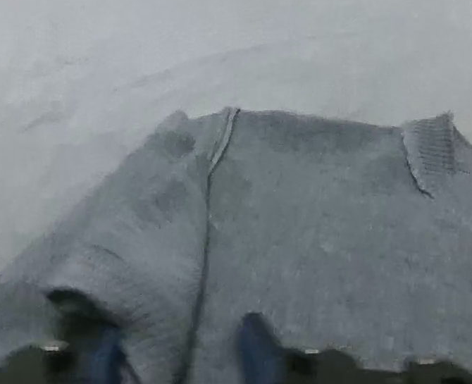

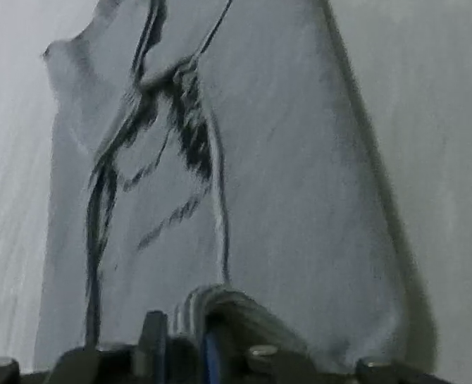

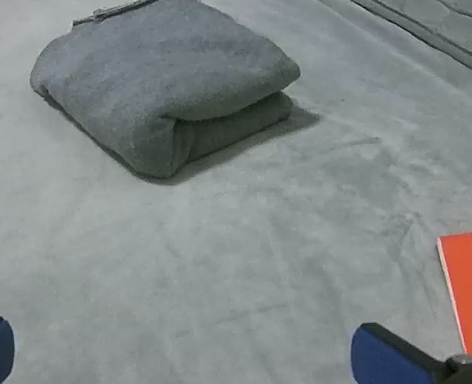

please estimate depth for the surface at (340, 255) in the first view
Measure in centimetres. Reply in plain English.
18.3 centimetres, roughly.
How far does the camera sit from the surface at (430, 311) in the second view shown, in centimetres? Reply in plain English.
About 16.7 centimetres.
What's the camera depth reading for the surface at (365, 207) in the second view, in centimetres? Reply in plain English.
Its depth is about 18.7 centimetres.
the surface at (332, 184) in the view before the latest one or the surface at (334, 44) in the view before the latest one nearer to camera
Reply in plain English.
The surface at (332, 184) in the view before the latest one is closer to the camera.
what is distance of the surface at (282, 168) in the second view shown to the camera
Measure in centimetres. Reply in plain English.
Roughly 23.2 centimetres from the viewpoint.
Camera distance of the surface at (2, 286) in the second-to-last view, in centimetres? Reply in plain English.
That's 46.5 centimetres.
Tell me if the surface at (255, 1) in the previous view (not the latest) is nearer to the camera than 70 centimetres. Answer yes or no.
yes
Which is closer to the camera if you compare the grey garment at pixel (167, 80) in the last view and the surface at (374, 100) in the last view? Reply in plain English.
Going with the grey garment at pixel (167, 80) in the last view.
